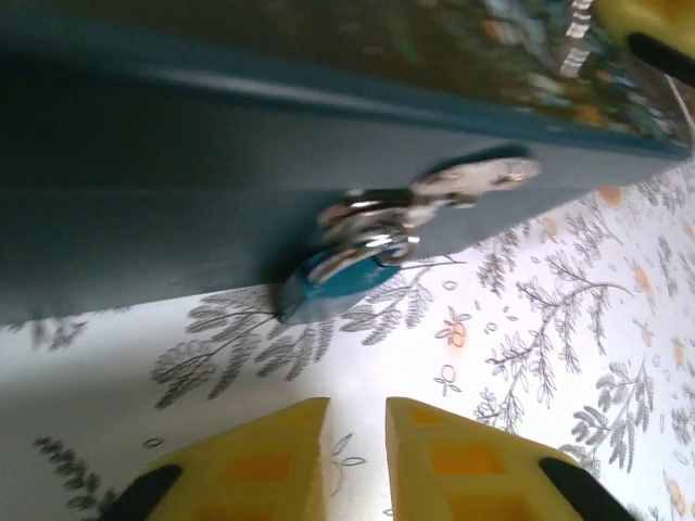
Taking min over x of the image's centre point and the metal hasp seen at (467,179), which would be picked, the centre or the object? The centre
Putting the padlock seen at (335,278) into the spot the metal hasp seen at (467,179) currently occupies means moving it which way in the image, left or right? Right
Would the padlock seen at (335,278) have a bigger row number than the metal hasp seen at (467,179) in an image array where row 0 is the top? Yes
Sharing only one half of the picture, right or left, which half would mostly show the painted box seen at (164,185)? Left
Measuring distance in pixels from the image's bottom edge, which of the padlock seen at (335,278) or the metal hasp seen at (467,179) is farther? The metal hasp
